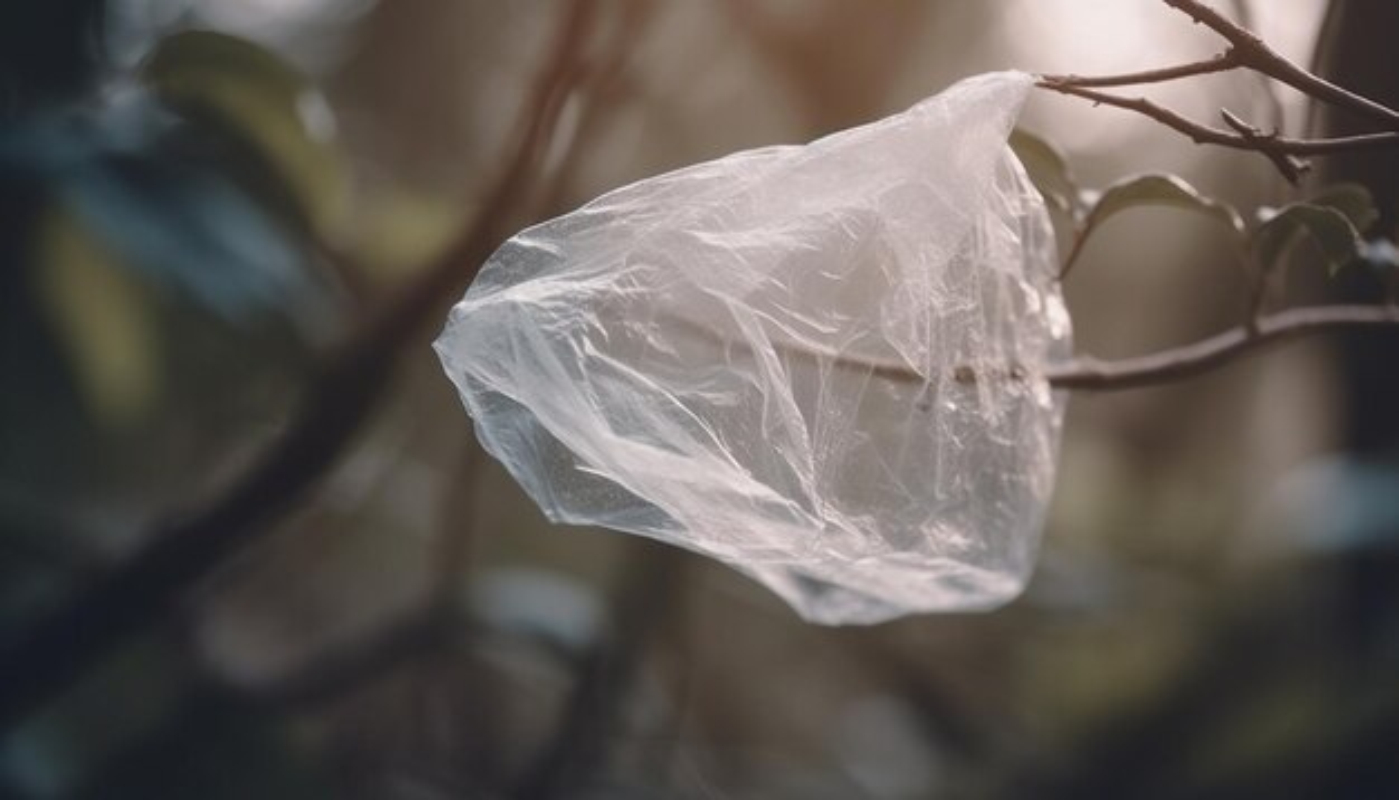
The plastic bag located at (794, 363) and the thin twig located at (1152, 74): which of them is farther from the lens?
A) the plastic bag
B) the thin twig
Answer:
A) the plastic bag
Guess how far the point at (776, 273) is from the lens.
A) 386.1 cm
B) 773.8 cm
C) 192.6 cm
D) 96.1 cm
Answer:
D) 96.1 cm
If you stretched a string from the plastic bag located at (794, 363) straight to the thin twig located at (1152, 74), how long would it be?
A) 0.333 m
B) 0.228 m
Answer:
B) 0.228 m
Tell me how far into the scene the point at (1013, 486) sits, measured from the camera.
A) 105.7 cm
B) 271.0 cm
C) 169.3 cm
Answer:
A) 105.7 cm
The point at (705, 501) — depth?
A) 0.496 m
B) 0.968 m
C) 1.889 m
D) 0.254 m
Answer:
B) 0.968 m
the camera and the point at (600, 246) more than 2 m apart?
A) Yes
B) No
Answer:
B) No
